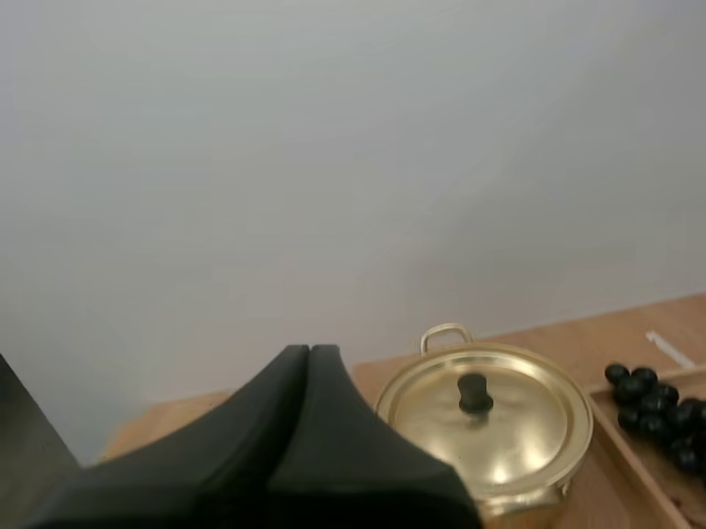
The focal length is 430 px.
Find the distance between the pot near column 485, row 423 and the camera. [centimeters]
I'd estimate 32.9 centimeters.
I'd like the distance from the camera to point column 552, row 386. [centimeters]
About 36.0 centimeters.
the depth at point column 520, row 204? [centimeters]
Estimated at 49.6 centimeters.
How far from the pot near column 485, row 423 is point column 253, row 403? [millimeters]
Estimated: 289 millimeters.
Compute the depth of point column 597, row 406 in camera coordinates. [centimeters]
Roughly 38.6 centimeters.
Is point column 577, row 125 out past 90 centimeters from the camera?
No.
